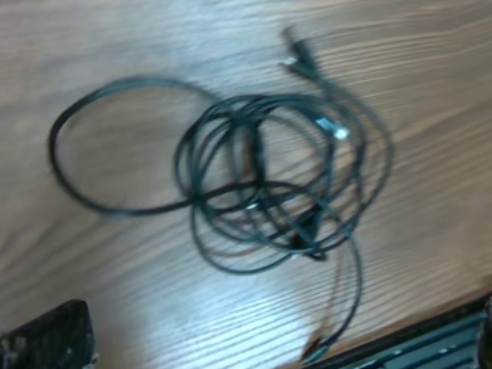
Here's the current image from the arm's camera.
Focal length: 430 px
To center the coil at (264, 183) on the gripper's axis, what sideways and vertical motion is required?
24 millimetres left, 93 millimetres down
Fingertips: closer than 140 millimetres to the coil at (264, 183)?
No
